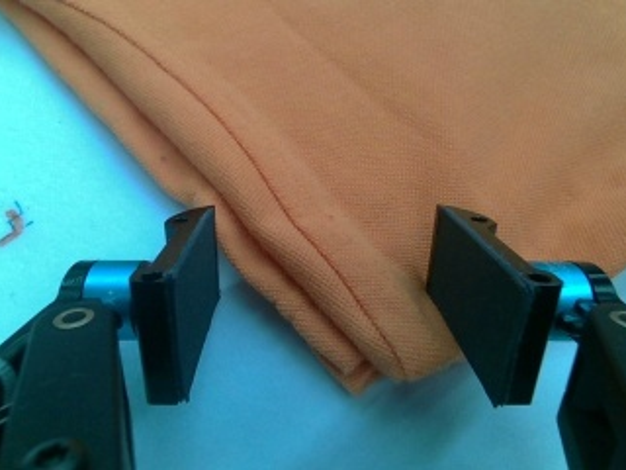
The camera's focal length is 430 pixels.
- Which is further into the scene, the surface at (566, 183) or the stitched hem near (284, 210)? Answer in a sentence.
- That's the surface at (566, 183).
